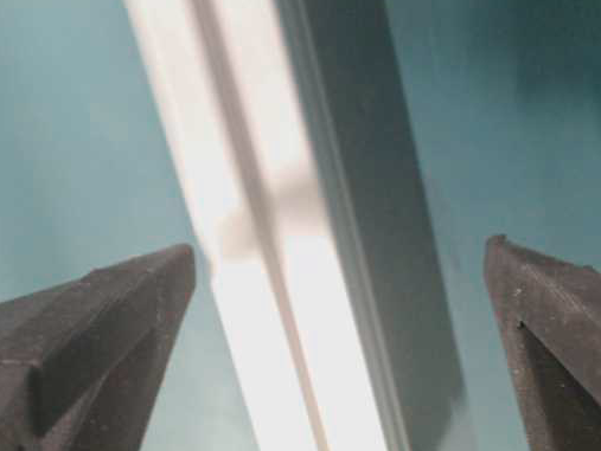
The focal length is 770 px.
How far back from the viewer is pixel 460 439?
240 millimetres

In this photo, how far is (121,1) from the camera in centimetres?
21.7

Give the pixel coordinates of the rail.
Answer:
(282, 305)

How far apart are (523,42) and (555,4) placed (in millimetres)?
12

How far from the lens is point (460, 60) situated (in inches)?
8.30

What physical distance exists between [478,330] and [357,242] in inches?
1.80

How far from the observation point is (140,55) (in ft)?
0.722

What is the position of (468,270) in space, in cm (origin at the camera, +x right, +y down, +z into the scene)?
(4.9, 1.3, 22.6)

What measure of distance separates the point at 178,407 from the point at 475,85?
0.446 feet

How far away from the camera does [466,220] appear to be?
222 millimetres

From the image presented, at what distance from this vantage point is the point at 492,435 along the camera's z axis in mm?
237

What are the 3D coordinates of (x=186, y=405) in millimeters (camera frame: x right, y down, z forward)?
(-37, 58, 248)

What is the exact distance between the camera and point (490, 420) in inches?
9.31

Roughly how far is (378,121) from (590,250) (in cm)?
7.2

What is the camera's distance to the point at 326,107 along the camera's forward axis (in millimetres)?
216
